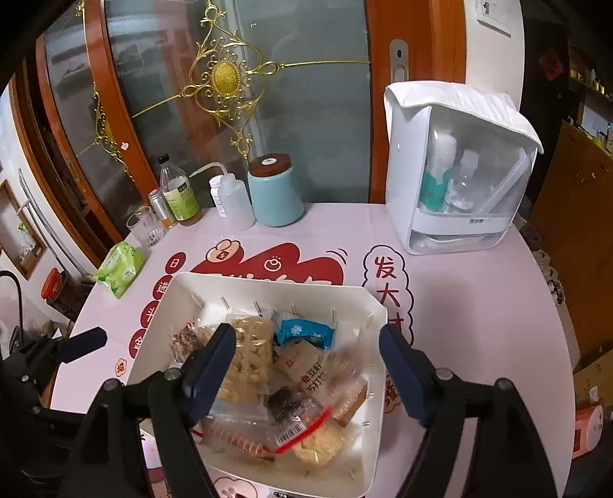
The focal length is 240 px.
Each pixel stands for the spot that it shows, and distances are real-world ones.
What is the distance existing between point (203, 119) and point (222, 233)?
0.278 m

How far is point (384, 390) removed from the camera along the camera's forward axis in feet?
0.625

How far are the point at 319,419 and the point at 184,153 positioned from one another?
62.7 centimetres

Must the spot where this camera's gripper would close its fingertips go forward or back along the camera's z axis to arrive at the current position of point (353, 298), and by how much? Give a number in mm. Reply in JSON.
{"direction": "forward", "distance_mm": 163}

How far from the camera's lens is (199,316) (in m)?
0.367

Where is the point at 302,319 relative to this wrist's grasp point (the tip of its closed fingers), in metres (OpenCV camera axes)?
(-0.008, 0.047, 0.217)

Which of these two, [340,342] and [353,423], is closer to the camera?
[353,423]

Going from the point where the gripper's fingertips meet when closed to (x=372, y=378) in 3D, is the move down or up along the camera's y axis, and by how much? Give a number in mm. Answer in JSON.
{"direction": "down", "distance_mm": 106}

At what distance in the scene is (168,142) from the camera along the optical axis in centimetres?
47.0

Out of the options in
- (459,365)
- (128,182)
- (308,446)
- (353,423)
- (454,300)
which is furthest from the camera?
(128,182)

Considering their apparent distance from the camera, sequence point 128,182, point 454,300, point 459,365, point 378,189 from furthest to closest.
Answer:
point 128,182 > point 378,189 > point 454,300 > point 459,365

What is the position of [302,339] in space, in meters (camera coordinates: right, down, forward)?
(-0.006, 0.104, 0.310)

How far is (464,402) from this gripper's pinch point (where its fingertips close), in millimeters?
91

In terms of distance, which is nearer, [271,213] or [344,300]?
[344,300]

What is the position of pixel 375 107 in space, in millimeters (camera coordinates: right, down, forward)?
(134, -307, 370)

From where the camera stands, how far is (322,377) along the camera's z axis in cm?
27.3

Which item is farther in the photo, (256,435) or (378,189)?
(378,189)

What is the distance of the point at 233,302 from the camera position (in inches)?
13.97

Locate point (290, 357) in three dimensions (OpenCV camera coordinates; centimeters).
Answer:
(-2.2, 12.6, 29.6)

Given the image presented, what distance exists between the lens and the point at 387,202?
0.446 meters

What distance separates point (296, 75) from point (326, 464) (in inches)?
24.66

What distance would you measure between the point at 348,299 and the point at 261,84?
17.22 inches

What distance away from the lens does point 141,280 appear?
442mm

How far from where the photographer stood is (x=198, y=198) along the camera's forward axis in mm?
595

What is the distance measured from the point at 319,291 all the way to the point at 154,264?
1.371 ft

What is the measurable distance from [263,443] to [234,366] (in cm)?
10.1

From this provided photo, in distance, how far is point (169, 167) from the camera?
44.3 centimetres
